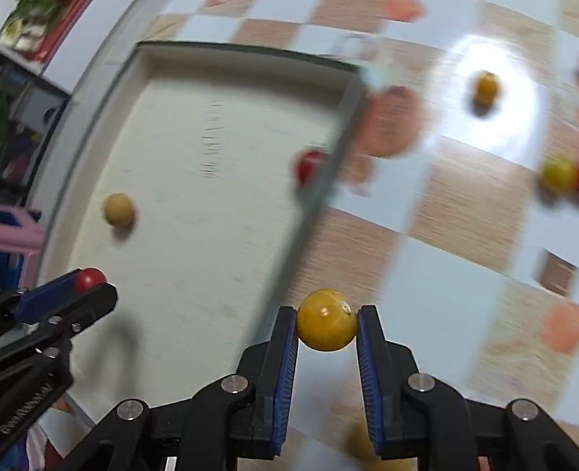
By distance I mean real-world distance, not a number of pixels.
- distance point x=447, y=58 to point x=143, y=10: 161.7 centimeters.
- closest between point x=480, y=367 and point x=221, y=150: Point x=480, y=367.
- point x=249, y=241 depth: 21.2 centimeters.
